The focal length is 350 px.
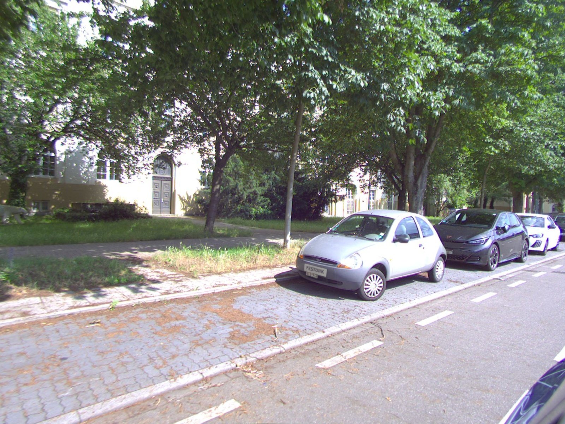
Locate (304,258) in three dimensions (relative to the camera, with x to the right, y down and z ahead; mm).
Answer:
(386, 793, 6261)

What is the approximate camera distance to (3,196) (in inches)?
778

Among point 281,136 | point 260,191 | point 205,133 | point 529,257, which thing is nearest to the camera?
point 529,257

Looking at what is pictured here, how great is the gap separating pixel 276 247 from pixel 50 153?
19299 millimetres

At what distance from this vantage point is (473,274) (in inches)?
330

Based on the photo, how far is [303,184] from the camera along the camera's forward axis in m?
27.3

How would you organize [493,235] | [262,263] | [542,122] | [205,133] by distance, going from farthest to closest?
[542,122] → [205,133] → [493,235] → [262,263]

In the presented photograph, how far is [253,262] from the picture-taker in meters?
7.95

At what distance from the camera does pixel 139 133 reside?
696 inches

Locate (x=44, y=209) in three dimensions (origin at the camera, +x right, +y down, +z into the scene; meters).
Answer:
(-14.96, -0.16, 21.33)

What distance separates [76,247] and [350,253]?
22.8 feet

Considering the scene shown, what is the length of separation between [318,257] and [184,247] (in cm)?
446

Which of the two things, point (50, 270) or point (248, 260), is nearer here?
point (50, 270)

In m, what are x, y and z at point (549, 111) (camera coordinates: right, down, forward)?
(13.29, -4.82, 18.07)

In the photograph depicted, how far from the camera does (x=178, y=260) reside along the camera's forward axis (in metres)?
7.58

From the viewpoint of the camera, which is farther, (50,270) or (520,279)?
(520,279)

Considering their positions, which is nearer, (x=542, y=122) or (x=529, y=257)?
(x=529, y=257)

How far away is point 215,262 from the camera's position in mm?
7660

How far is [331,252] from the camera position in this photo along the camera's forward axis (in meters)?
5.91

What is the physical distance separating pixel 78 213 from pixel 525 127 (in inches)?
885

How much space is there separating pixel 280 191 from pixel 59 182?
15185mm

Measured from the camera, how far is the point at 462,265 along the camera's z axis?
9.48 metres

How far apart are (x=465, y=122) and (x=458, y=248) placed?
9.77 meters
